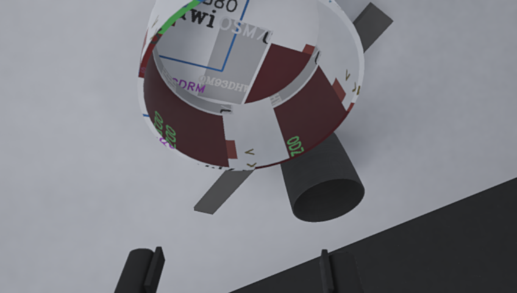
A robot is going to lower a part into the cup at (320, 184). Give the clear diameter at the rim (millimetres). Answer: 60 mm
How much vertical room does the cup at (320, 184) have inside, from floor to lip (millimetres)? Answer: 59 mm
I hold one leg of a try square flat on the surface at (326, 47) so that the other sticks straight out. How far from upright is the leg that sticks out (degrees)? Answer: 85 degrees
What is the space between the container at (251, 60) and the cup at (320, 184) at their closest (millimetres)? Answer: 49 mm
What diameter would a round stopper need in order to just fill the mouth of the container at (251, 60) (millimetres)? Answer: 113 mm
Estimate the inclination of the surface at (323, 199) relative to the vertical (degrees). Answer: 1 degree
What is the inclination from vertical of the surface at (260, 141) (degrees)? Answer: 2 degrees
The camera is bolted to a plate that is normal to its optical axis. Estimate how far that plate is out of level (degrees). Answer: 47 degrees
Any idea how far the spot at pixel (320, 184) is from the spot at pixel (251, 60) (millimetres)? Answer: 152 mm
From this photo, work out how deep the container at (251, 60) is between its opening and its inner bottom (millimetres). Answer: 61 mm
